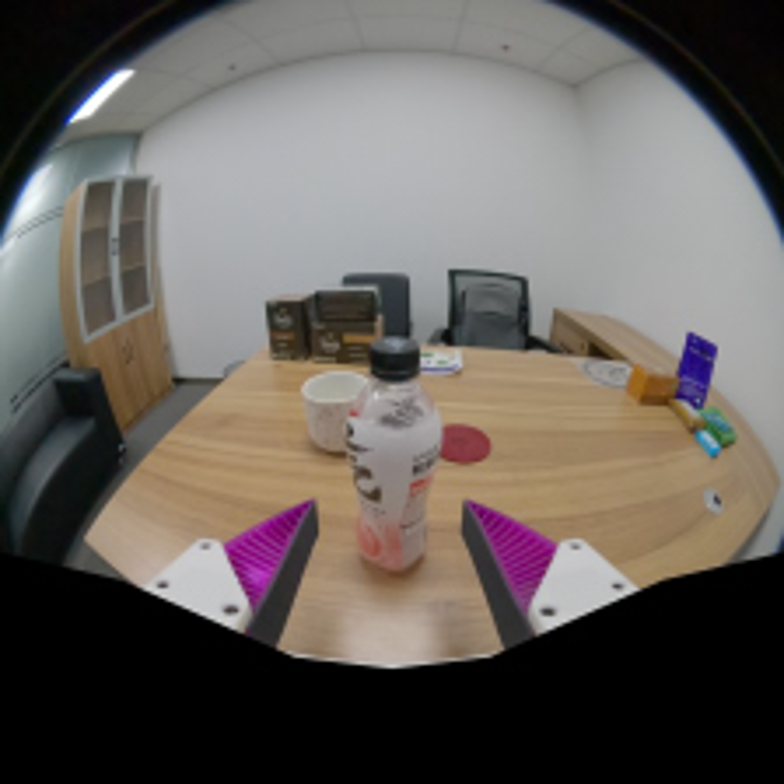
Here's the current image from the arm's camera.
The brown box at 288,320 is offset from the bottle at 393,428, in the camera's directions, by 24 centimeters left, 18 centimeters up and 48 centimeters forward.
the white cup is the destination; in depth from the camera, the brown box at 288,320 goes closer
